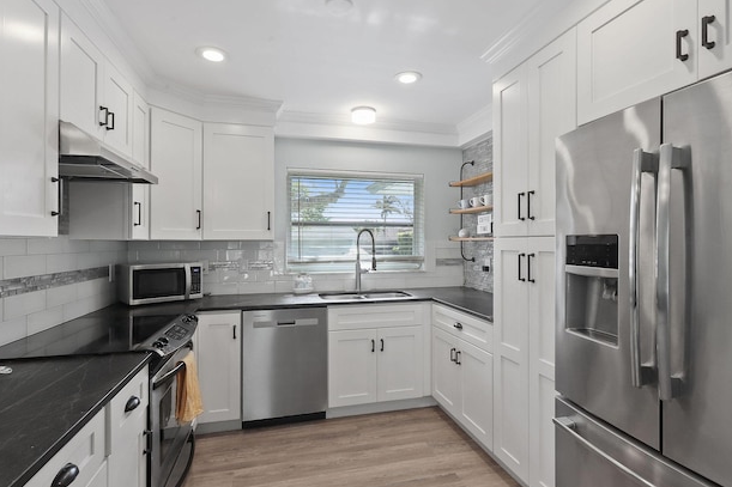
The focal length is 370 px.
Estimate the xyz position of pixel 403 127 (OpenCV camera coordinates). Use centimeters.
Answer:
(36, -113, 365)

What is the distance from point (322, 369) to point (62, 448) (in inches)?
81.0

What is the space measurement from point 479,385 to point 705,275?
167 cm

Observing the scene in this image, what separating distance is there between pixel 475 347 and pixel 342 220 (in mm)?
1783

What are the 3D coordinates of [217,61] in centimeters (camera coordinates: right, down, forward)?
(-96, -118, 241)

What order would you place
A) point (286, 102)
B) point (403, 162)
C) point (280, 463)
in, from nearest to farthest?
point (280, 463)
point (286, 102)
point (403, 162)

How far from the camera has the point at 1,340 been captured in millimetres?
1699

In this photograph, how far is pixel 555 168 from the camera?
5.65 feet

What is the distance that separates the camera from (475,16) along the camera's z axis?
6.37 feet

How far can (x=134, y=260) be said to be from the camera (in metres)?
3.11

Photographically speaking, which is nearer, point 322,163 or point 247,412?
point 247,412

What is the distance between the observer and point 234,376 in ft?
9.04

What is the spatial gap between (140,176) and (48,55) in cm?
67

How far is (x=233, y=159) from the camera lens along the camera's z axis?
10.0ft

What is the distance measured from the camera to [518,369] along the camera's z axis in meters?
2.03

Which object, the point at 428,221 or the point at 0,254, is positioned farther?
the point at 428,221

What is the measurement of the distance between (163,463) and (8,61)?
5.96 ft

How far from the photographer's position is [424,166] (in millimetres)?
3881

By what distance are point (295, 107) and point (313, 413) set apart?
2.54 meters

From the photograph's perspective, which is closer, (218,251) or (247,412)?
(247,412)

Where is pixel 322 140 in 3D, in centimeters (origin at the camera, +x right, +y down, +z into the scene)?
(-41, -99, 359)

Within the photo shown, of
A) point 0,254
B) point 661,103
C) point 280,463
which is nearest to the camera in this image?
point 661,103

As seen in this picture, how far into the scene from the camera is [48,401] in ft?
3.77
